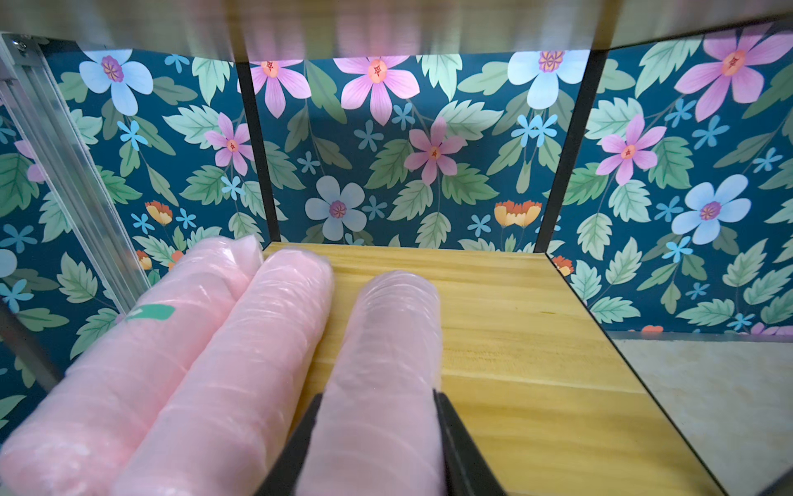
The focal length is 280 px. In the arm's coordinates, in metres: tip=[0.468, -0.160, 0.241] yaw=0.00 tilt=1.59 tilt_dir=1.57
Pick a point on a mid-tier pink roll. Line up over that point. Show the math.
Mid-tier pink roll: at (70, 448)
Going straight down, the gripper lands at: (382, 493)
Error right in the picture ≈ -0.102 m
Error up in the picture ≈ -0.009 m, after correcting for the viewing angle (in raw pixels, the point is above the landing spot)
Picture right, in the arm's axes = (cos(yaw), sin(yaw)) = (cos(0.00), sin(0.00)) = (1.000, 0.000)
Picture up, in the arm's axes = (-sin(yaw), cos(yaw)) = (0.000, 1.000)
Move = error right × picture right + error up × picture up = -0.102 × (1.000, 0.000) + (-0.009) × (0.000, 1.000) = (-0.102, -0.009) m
Target = tip + move = (0.468, -0.160) + (-0.102, -0.009) = (0.366, -0.169) m
Distance to move = √((-0.102)² + (-0.009)²) = 0.102 m
Lined up already (within 0.02 m)? 0.102 ≥ 0.02, so no
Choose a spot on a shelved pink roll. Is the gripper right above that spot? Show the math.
Shelved pink roll: at (213, 443)
Going straight down, the gripper lands at: (382, 493)
Error right in the picture ≈ -0.055 m
Error up in the picture ≈ -0.008 m, after correcting for the viewing angle (in raw pixels, the point is above the landing spot)
Picture right, in the arm's axes = (cos(yaw), sin(yaw)) = (cos(0.00), sin(0.00)) = (1.000, 0.000)
Picture up, in the arm's axes = (-sin(yaw), cos(yaw)) = (0.000, 1.000)
Move = error right × picture right + error up × picture up = -0.055 × (1.000, 0.000) + (-0.008) × (0.000, 1.000) = (-0.055, -0.008) m
Target = tip + move = (0.468, -0.160) + (-0.055, -0.008) = (0.413, -0.168) m
Distance to move = √((-0.055)² + (-0.008)²) = 0.056 m
Lined up (within 0.02 m)? 0.056 ≥ 0.02, so no
